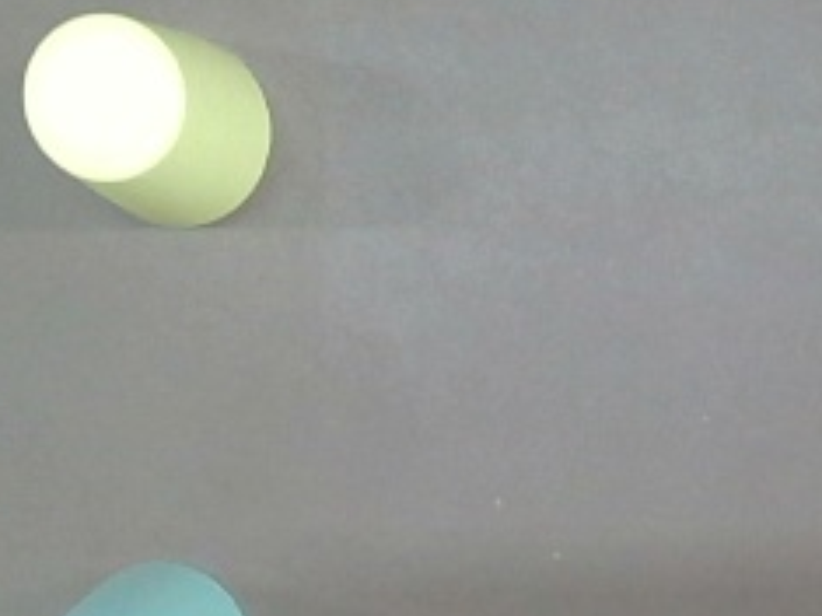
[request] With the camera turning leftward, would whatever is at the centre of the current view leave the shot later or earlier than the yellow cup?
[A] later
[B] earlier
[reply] [B] earlier
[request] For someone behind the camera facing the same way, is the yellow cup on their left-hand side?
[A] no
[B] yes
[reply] [B] yes
